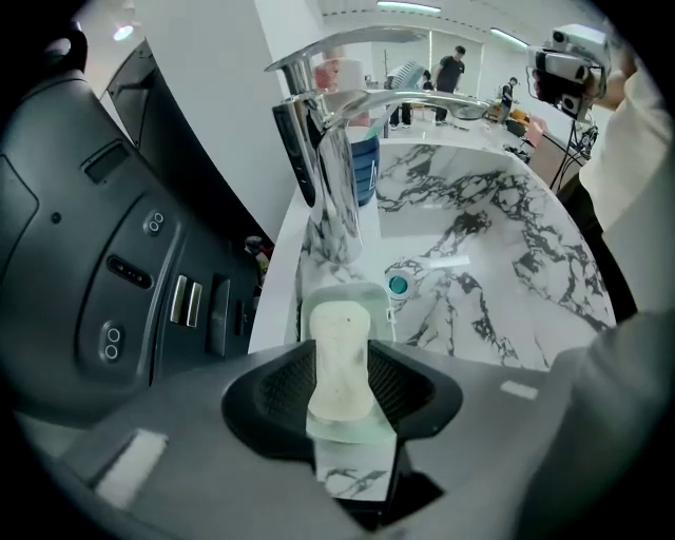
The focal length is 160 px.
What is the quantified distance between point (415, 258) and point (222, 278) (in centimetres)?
48.2

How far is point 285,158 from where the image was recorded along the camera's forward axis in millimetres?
318

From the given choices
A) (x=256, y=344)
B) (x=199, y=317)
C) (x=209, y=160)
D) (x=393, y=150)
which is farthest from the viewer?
(x=209, y=160)

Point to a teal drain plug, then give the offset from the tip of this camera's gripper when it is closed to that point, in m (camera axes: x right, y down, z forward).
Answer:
(399, 283), offset (0.103, -0.025, 0.178)

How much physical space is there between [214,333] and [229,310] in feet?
0.24

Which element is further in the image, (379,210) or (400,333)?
(379,210)

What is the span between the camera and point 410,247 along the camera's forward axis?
0.32 meters

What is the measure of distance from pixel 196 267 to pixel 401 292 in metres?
0.44

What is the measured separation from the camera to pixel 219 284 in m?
0.37

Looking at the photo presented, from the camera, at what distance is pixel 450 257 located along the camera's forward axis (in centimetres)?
28.7

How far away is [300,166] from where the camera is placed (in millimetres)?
88

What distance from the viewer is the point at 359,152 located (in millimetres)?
147

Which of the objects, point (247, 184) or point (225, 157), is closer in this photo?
point (225, 157)

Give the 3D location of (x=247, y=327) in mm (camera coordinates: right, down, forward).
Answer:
(-280, 180, 426)

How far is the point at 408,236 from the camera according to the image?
1.081 ft

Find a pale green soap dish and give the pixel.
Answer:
(351, 294)

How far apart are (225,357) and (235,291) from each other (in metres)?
0.18

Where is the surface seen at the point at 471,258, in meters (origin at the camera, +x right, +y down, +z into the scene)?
(0.273, -0.019, 0.275)

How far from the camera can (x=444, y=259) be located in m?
0.29

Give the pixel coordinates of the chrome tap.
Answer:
(329, 169)
